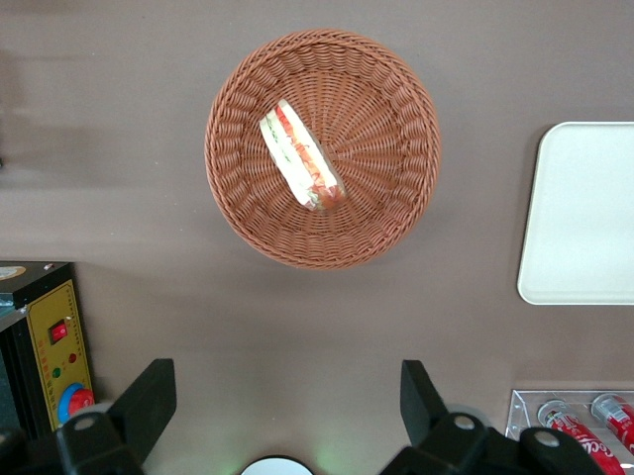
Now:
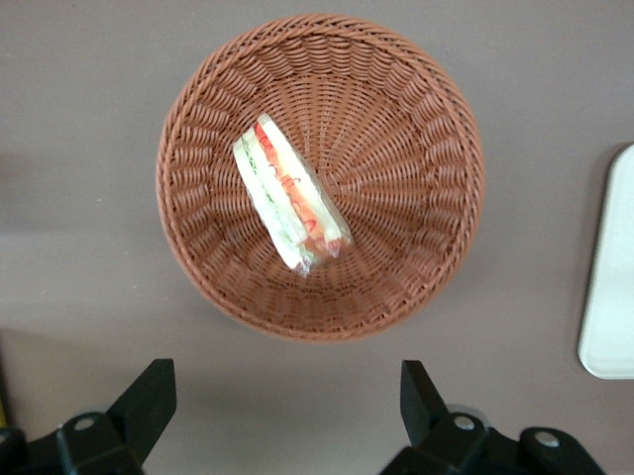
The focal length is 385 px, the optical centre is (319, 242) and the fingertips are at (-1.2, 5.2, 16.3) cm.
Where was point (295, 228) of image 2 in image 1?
[305, 179]
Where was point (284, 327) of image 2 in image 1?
[295, 257]
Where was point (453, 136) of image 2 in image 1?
[419, 117]
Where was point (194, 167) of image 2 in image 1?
[231, 138]
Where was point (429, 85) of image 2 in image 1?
[401, 80]
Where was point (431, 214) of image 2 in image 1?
[404, 175]
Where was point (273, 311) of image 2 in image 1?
[287, 246]
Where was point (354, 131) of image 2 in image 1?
[348, 112]
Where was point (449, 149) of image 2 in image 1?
[416, 127]
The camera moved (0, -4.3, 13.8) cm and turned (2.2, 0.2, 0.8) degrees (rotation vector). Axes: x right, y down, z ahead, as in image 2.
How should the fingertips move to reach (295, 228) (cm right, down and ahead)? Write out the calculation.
Match in image 1: (305, 179)
Lens distortion: small
With the camera's turn undone = (305, 179) rotated by (-2.2, -0.2, -0.8) degrees = (303, 194)
Shift in y = 194 − 228 = -34 px
Pixels from centre = 194 − 242 = -48 px
Depth = (focal length × move down − pixels from centre × move ahead) ÷ shift = (385 × (-4.3) − (-48) × 13.8) ÷ (-34) = (-1655.5 − (-662.4)) ÷ (-34) = -993.1 ÷ (-34) = 29.2 cm
Right of the camera = (x − centre x) × depth ÷ focal length = (295 − 319) × 29.2 ÷ 385 = -1.8 cm
Down from the camera = (y − centre y) × depth ÷ focal length = (228 − 242) × 29.2 ÷ 385 = -1.1 cm
From the fingertips = (right, down, depth) − fingertips = (-1.8, -1.1, 29.2) − (-1.2, 5.2, 16.3) = (-0.6, -6.3, 12.9) cm
Would closing now pinch that exact spot? no
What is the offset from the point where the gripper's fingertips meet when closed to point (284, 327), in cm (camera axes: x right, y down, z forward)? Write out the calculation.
Match in image 1: (295, 257)
Lens distortion: small
With the camera's turn undone = (295, 257) rotated by (-2.2, -0.2, -0.8) degrees = (294, 272)
Shift in y = 272 − 327 = -55 px
Pixels from centre = 272 − 242 = 30 px
Depth = (focal length × move down − pixels from centre × move ahead) ÷ shift = (385 × (-4.3) − 30 × 13.8) ÷ (-55) = (-1655.5 − 414) ÷ (-55) = -2069.5 ÷ (-55) = 37.6 cm
Right of the camera = (x − centre x) × depth ÷ focal length = (284 − 319) × 37.6 ÷ 385 = -3.4 cm
Down from the camera = (y − centre y) × depth ÷ focal length = (327 − 242) × 37.6 ÷ 385 = 8.3 cm
From the fingertips = (right, down, depth) − fingertips = (-3.4, 8.3, 37.6) − (-1.2, 5.2, 16.3) = (-2.2, 3.1, 21.3) cm
Would closing now pinch that exact spot? no
